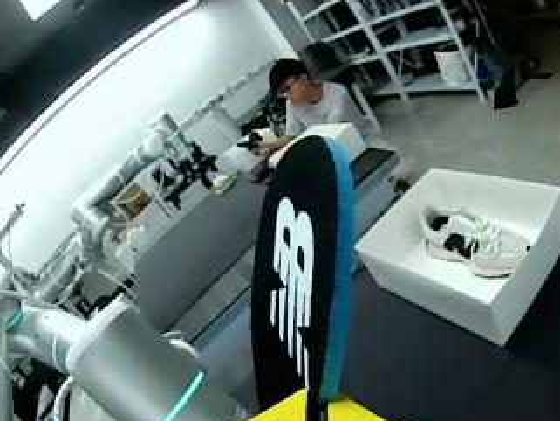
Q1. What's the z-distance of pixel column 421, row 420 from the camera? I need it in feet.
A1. 1.7 ft

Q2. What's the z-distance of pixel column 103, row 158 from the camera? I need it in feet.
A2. 13.6 ft

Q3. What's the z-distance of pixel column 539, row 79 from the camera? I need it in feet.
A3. 9.0 ft

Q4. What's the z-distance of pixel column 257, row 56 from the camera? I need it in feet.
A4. 15.3 ft

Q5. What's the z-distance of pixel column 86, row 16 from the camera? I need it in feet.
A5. 12.1 ft

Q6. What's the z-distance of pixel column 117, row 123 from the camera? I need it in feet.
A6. 13.7 ft

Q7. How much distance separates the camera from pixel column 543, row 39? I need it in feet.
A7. 11.1 ft

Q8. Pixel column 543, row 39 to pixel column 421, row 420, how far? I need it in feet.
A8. 16.1 ft

